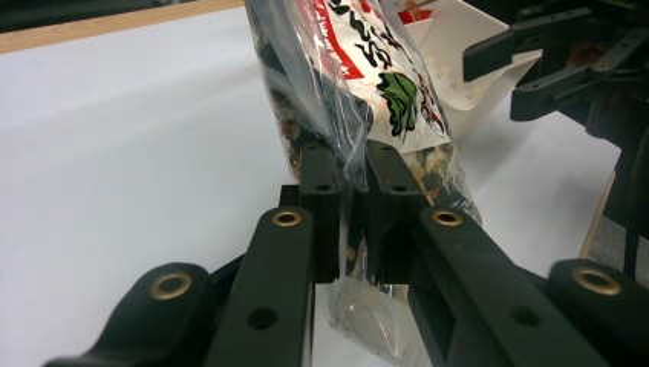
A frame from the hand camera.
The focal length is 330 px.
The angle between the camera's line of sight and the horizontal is 48°.
